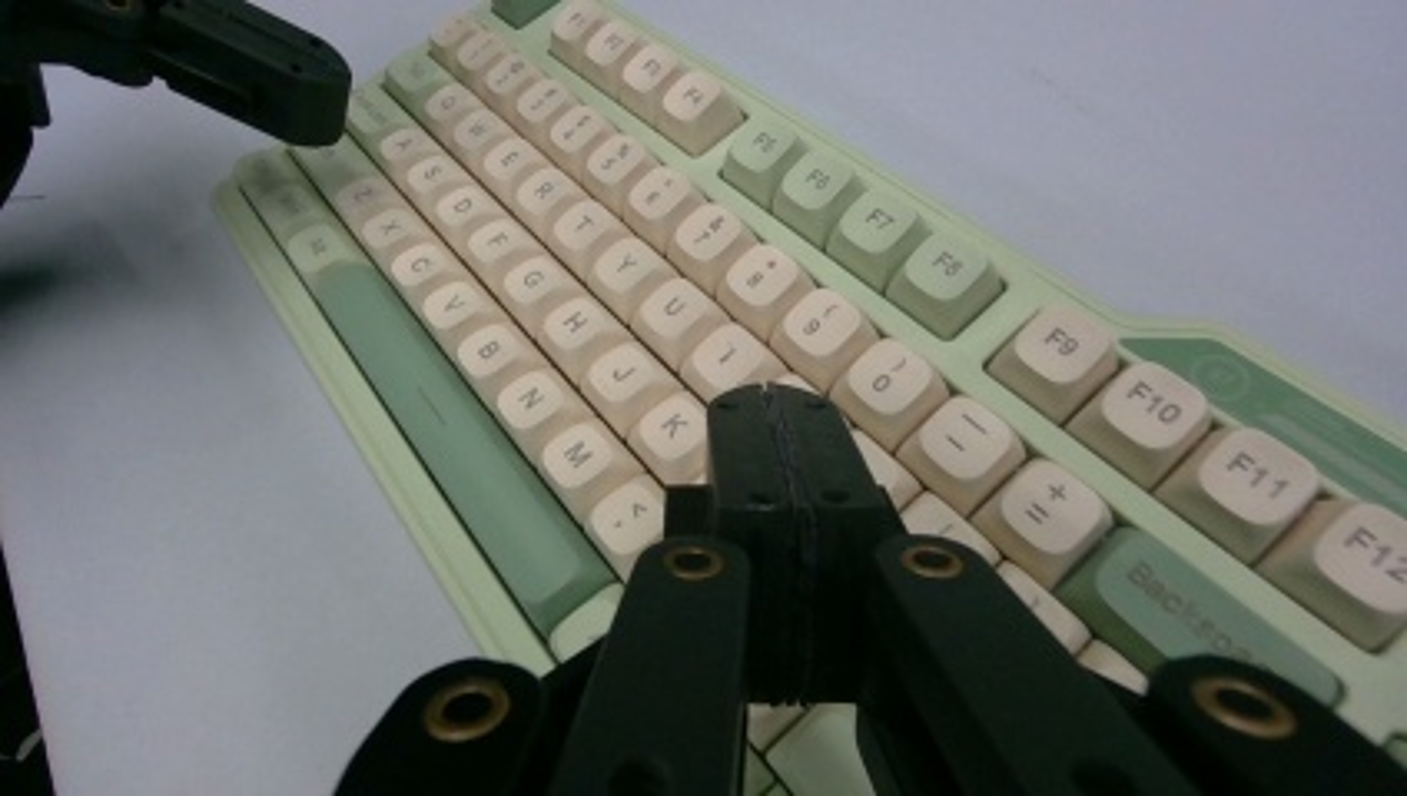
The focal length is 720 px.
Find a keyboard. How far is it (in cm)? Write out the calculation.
Location: (579, 243)
Endpoints: (275, 306), (1388, 421)
Size in the image = sqrt((1388 - 275)^2 + (421 - 306)^2) = 1119 px
Physical size: about 25.1 cm
Depth = focal length * physical size / size in the image = 720 * 25.1 / 1119 = 16.2 cm
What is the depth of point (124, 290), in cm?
24.5
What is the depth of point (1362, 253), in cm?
17.7
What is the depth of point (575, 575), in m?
0.138
